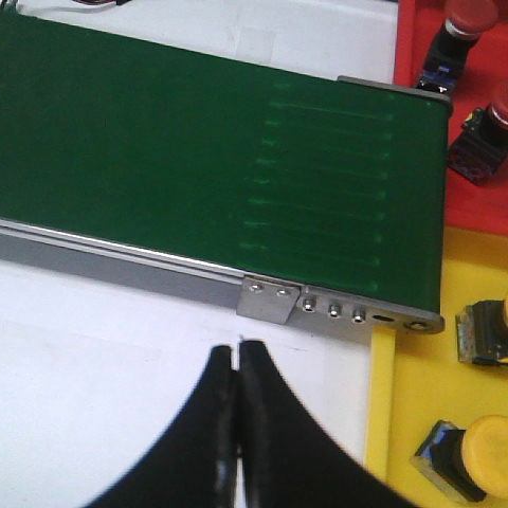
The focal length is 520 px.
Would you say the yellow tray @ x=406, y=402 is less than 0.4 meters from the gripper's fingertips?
yes
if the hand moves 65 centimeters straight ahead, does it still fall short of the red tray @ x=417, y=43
no
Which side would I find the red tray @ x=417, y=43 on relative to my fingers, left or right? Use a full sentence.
To grasp the red tray @ x=417, y=43, the jaws have to slide right.
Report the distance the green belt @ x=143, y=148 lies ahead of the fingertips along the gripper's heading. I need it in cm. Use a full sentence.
The axial distance from the jaws to the green belt @ x=143, y=148 is 22.0 centimeters.
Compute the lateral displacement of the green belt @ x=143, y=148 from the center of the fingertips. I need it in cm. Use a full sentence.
I need to move sideways to line up with the green belt @ x=143, y=148, and the move is 6.0 centimeters left.
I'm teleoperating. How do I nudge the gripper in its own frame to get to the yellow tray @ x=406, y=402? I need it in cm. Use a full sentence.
The hand-frame displacement from the fingertips to the yellow tray @ x=406, y=402 is 10.5 centimeters right, 14.1 centimeters down and 17.8 centimeters forward.
